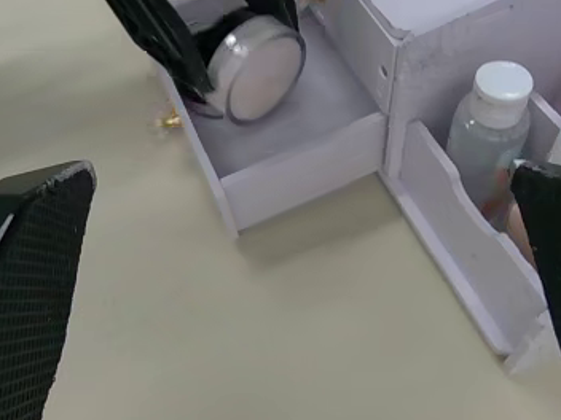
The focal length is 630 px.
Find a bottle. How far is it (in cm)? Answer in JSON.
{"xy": [491, 118], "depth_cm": 26.5}
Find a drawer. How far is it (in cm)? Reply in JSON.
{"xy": [353, 27], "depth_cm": 30.5}
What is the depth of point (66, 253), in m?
0.09
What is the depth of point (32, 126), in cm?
40.5
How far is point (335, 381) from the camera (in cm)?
29.4
